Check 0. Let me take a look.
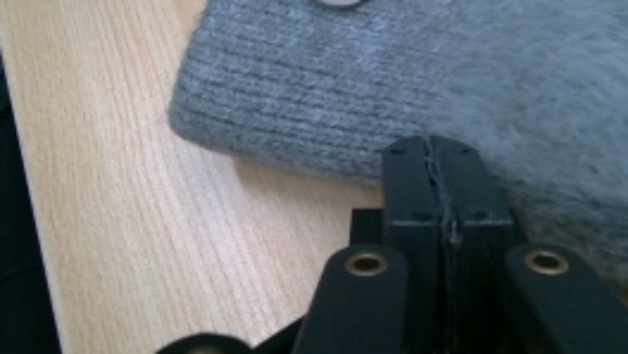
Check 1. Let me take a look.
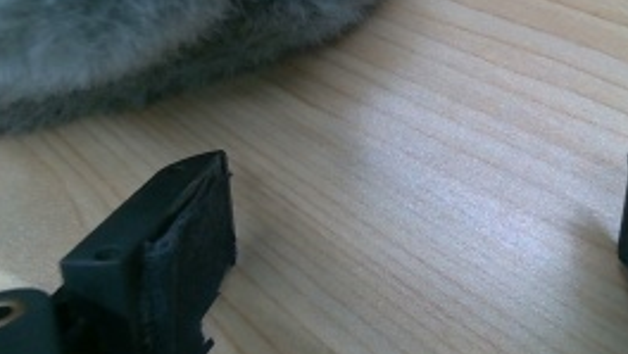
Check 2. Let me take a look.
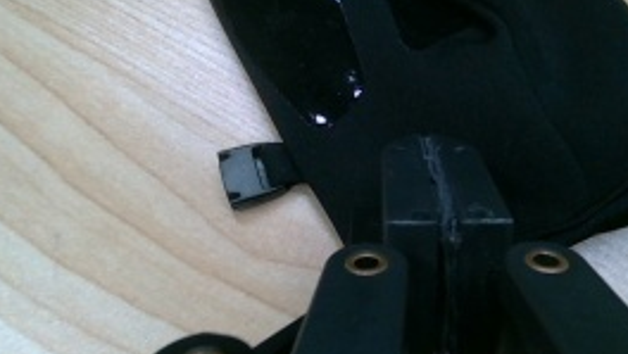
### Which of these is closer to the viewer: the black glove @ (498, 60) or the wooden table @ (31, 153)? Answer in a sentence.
Looking at the black glove @ (498, 60) and the wooden table @ (31, 153), the camera sits closer to the black glove.

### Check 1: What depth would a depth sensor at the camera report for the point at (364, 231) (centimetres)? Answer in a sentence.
Looking through the camera, the point at (364, 231) is about 10.6 cm away.

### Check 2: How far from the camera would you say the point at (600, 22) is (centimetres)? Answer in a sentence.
The point at (600, 22) sits 10.9 cm from the camera.

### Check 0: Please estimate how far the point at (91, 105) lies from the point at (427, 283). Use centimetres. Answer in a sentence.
As the crow flies, the point at (91, 105) to the point at (427, 283) is 12.2 cm.

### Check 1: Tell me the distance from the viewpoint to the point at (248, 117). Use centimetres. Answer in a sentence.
From the look of it, the point at (248, 117) is 12.1 cm from the camera.

